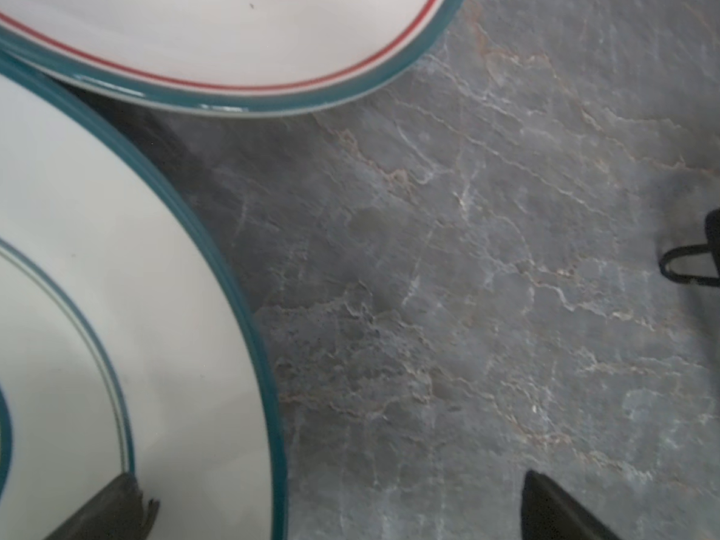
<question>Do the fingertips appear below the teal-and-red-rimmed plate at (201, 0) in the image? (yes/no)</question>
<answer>yes</answer>
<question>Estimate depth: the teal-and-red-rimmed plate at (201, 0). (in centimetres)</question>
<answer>12.1 cm</answer>
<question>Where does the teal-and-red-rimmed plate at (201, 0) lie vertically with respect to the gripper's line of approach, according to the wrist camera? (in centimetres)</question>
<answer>up 9.7 cm</answer>
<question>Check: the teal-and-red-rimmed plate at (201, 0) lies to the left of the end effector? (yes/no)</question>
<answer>yes</answer>
